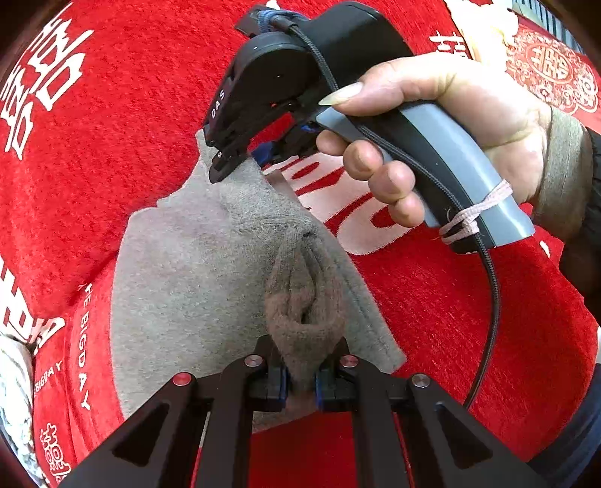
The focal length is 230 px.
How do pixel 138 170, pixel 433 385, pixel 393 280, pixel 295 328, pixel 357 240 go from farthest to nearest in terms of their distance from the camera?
pixel 138 170
pixel 357 240
pixel 393 280
pixel 295 328
pixel 433 385

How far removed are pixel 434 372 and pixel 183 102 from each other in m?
0.36

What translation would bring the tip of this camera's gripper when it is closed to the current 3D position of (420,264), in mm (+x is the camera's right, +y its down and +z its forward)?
(96, -28, 42)

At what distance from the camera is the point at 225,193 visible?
170 mm

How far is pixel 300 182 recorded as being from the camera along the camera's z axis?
0.28m

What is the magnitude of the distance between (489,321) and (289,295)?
156mm

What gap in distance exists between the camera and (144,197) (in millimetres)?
253

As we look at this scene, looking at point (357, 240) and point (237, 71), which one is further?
point (357, 240)

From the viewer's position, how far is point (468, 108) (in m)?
0.06

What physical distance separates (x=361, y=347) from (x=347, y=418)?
0.05 m

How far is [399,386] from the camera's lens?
0.227 feet

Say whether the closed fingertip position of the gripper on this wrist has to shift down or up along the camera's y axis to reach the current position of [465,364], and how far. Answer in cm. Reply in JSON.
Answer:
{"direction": "down", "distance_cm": 4.2}

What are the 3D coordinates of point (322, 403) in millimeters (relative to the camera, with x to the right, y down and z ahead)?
(7, 50, 68)

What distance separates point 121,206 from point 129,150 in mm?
79

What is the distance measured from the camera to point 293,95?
0.11m

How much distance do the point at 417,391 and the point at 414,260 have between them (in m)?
0.13

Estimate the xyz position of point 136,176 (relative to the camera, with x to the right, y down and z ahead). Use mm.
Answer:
(-215, -103, 232)

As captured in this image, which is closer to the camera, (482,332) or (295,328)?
(295,328)

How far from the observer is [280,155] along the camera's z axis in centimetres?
18.3

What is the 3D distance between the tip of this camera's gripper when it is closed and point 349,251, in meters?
0.09

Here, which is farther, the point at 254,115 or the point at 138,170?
the point at 138,170

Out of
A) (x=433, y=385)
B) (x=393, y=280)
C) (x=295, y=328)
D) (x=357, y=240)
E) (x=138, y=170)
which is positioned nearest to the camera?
(x=433, y=385)

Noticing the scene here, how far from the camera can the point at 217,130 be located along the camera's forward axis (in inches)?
4.74

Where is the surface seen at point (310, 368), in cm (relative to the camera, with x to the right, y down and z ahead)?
(0.3, 4.2, 8.0)

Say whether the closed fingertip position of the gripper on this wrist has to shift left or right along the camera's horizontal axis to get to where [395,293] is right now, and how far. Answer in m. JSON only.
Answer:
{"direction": "right", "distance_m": 0.070}

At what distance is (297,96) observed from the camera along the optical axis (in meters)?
0.11
